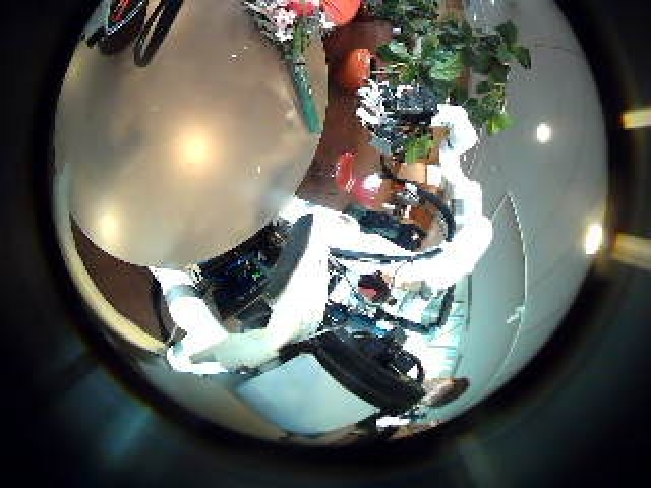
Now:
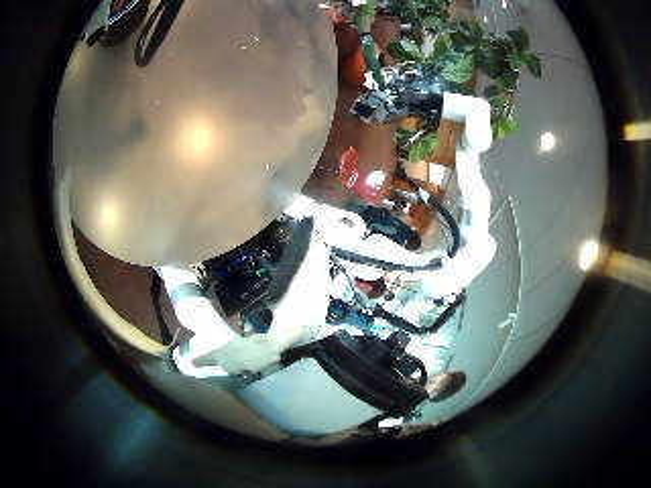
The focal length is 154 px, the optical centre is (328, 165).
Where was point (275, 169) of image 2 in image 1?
[271, 174]
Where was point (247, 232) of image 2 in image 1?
[242, 234]
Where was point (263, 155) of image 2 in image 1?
[258, 160]
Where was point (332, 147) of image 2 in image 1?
[328, 151]
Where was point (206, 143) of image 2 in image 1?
[203, 148]
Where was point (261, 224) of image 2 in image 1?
[257, 226]
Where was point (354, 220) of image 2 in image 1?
[351, 218]
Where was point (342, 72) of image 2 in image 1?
[333, 77]
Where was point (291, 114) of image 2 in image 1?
[283, 120]
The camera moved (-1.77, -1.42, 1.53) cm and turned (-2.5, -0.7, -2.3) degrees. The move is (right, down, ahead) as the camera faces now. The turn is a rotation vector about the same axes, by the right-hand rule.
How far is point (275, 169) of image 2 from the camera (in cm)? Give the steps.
In image 1: (271, 174)
Lens distortion: small
Without the rotation = (271, 174) rotated by (2.5, 0.7, 2.3) degrees = (273, 165)
Shift in y = 165 − 169 = -4 px, too small to triangulate
Depth ≈ 42.4 cm
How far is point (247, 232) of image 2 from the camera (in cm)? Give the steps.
In image 1: (242, 234)
Lens distortion: too large to triangulate
Depth ≈ 37.5 cm
